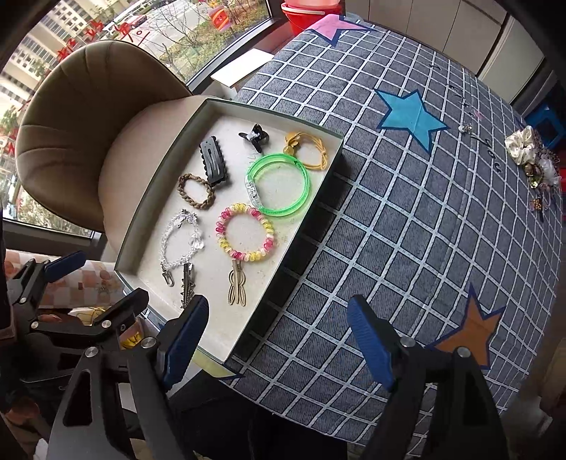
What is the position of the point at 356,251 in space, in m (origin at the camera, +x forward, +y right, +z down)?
(0.236, 0.090, 0.011)

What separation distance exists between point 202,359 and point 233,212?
0.649ft

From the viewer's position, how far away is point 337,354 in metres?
0.224

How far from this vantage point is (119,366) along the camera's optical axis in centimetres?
6.3

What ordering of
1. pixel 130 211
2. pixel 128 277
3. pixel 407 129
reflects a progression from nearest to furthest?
pixel 407 129
pixel 128 277
pixel 130 211

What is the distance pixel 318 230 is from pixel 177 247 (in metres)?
0.184

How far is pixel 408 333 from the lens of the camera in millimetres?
212

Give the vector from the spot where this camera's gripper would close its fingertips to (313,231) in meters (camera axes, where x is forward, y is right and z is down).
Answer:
(0.119, 0.040, -0.048)

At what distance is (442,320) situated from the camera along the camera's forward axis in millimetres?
204

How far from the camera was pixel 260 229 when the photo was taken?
0.835 ft

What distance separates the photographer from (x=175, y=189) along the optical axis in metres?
0.285

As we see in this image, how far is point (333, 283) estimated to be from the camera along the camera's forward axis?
0.776ft

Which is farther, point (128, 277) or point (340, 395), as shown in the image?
point (128, 277)

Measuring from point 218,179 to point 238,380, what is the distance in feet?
0.843

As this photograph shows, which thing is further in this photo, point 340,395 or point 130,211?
point 130,211

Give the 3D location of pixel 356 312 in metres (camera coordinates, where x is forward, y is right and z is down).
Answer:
(0.107, 0.042, 0.038)

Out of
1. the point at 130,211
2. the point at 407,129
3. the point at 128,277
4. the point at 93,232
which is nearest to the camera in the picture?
the point at 407,129

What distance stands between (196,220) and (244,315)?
0.134 metres

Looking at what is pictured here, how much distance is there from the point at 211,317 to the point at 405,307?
0.238 meters

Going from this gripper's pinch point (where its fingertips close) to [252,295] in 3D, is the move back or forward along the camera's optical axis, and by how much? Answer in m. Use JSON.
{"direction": "forward", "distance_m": 0.119}

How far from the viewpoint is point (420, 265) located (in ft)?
0.716

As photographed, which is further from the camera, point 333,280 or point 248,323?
point 333,280

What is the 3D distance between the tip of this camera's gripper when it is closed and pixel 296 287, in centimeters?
11.7

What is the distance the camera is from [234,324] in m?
0.247

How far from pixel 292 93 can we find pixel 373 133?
13.9cm

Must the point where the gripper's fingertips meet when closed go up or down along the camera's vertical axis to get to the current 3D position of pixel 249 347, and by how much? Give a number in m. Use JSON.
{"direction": "down", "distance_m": 0.092}

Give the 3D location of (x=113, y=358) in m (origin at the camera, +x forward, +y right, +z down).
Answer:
(0.066, -0.073, 0.052)
